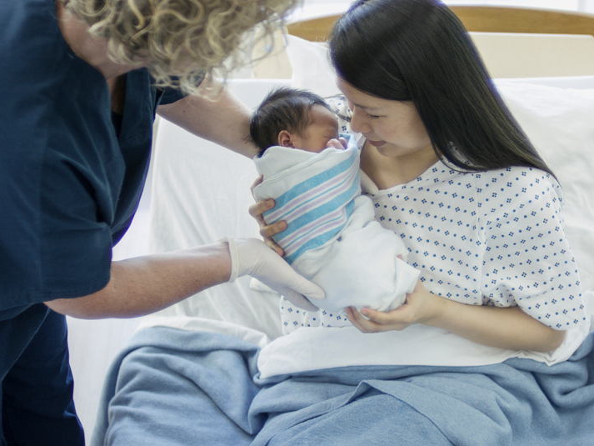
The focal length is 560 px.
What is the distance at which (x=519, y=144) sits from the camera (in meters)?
1.07

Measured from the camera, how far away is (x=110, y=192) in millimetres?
857

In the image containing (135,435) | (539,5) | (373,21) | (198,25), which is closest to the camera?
(198,25)

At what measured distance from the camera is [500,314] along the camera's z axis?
3.73ft

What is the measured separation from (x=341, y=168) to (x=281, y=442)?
0.54m

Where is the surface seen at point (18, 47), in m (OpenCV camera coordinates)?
(-0.38, -0.24, 0.76)

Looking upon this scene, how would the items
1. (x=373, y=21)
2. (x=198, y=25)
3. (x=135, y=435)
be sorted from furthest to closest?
(x=135, y=435)
(x=373, y=21)
(x=198, y=25)

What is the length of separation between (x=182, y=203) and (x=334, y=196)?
0.82 metres

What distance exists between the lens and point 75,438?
137 cm

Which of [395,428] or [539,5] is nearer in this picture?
[395,428]

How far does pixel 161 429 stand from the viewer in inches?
46.7

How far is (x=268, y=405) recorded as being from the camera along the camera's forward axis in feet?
3.90

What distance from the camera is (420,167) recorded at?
3.88 feet

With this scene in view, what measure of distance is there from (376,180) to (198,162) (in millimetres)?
763

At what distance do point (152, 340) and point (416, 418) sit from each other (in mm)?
720

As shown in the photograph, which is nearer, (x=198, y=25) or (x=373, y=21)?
(x=198, y=25)

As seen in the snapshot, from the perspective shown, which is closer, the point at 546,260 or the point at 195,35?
the point at 195,35

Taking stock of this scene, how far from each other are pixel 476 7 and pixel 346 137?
4.10 feet

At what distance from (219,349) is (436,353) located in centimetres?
55

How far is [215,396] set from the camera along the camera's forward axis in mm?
1280

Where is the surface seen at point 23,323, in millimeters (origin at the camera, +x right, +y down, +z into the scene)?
(-518, 191, 1070)

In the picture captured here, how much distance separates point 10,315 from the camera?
3.26 ft

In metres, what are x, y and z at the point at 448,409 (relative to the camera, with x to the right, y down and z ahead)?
(0.29, 0.35, 1.04)
